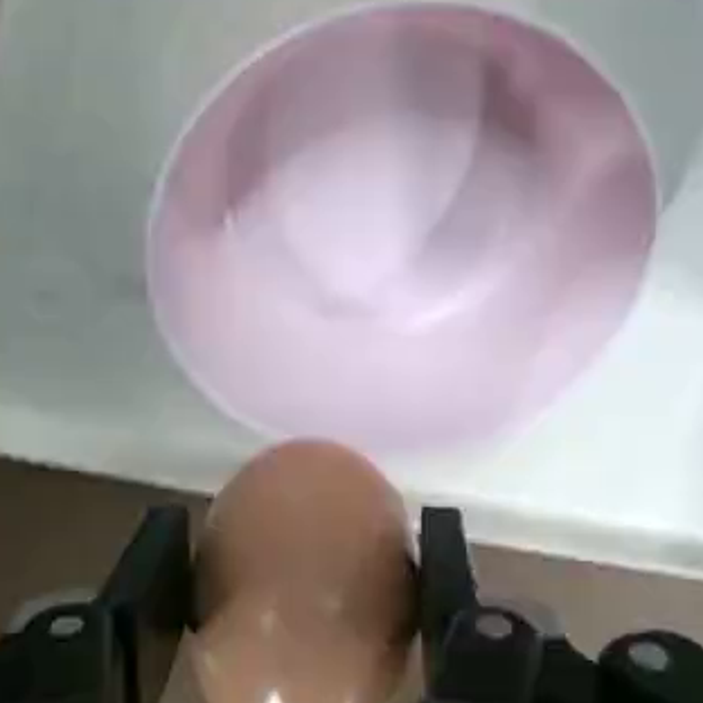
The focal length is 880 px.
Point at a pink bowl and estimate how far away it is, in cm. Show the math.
Pixel: (404, 221)
Endpoints: (166, 172), (640, 281)
Apparent size = sqrt((640 - 166)**2 + (281 - 172)**2) = 486 px
Physical size ~ 13.4 cm
Distance = focal length * physical size / apparent size = 880 * 13.4 / 486 = 24.3 cm
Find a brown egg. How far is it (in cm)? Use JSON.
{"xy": [298, 586], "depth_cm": 13.7}
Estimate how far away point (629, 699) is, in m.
0.097
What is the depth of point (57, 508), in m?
0.289
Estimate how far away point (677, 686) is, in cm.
9.5
